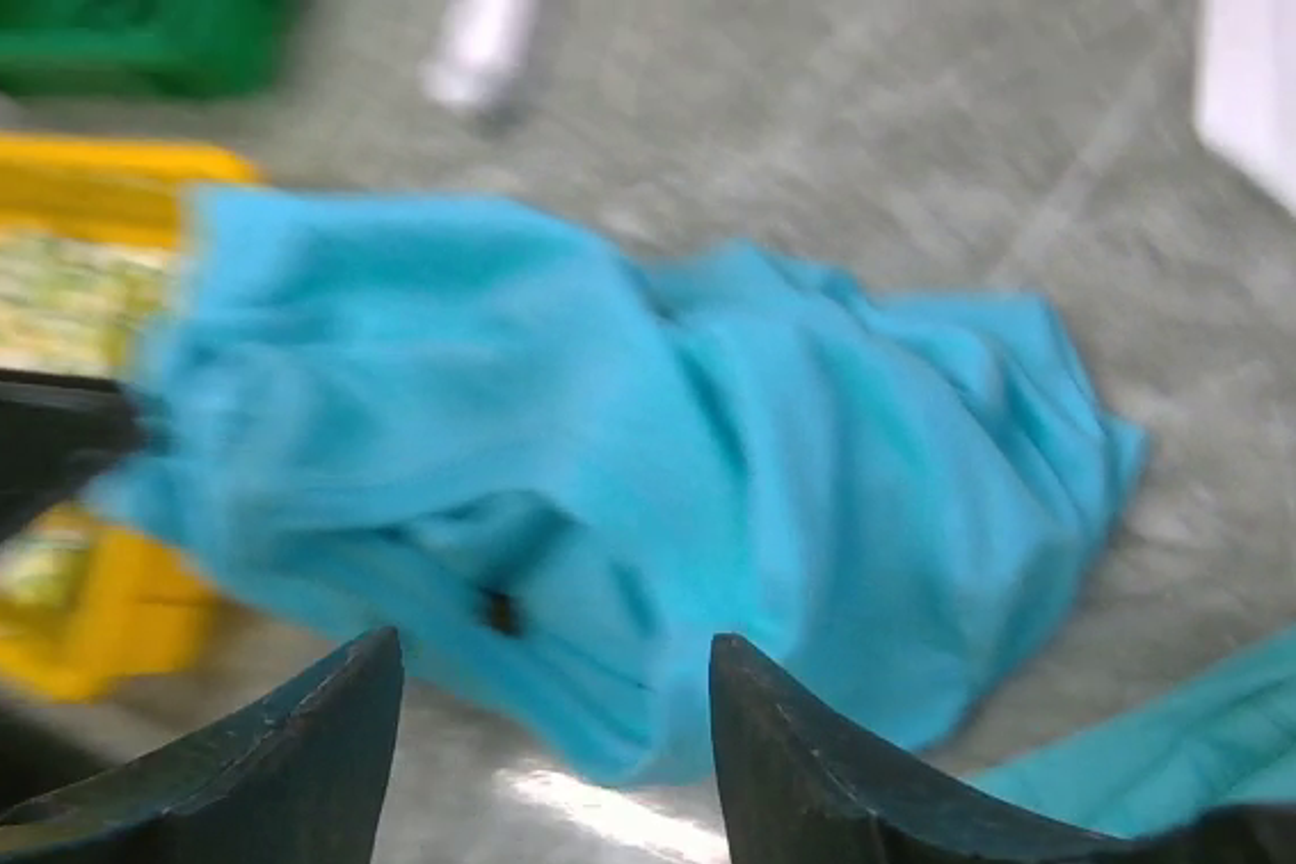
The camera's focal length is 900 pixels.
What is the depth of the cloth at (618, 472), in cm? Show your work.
True size ~ 19.5 cm
Endpoints: (566, 759), (656, 264)
Apparent size = sqrt((656 - 566)**2 + (759 - 264)**2) = 503 px
Distance from the camera = focal length * true size / apparent size = 900 * 19.5 / 503 = 34.9 cm
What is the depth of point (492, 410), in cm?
31.5
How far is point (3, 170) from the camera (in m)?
0.466
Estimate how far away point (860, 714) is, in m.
0.280
